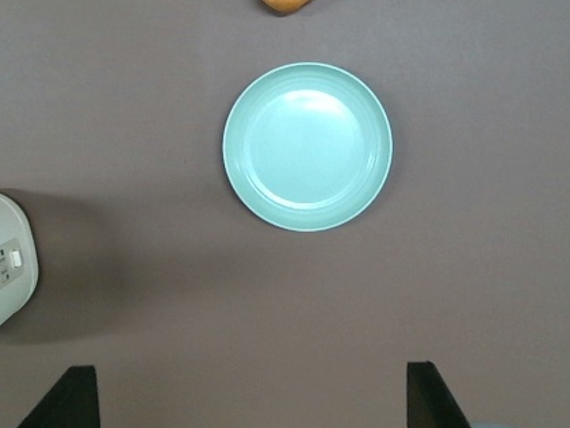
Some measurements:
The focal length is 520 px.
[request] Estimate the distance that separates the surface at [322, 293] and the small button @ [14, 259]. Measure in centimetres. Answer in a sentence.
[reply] The vector from the surface at [322, 293] to the small button @ [14, 259] has a length of 36.1 centimeters.
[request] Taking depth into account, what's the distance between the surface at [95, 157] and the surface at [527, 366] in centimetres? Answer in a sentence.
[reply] In the real scene, the surface at [95, 157] and the surface at [527, 366] are separated by 61.1 centimeters, point to point.
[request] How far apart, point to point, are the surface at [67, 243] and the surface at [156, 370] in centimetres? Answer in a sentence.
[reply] Between the surface at [67, 243] and the surface at [156, 370], the distance is 19.9 centimeters.
